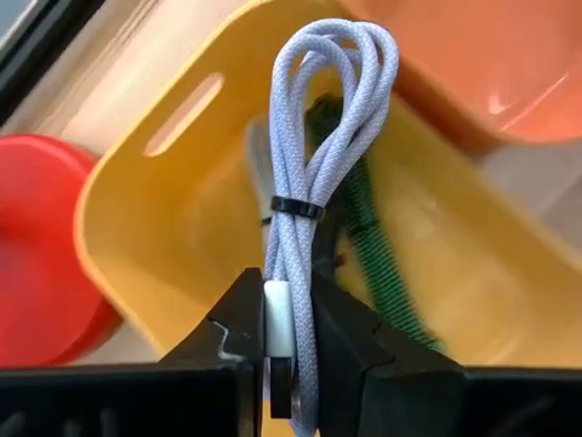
Advance the TCP 9 centimetres along its approach direction: would it remain short of the yellow bin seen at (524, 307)?

No.

What lateral offset do the fingertips have to make up to be aligned with the yellow bin?

Right by 12.1 centimetres.

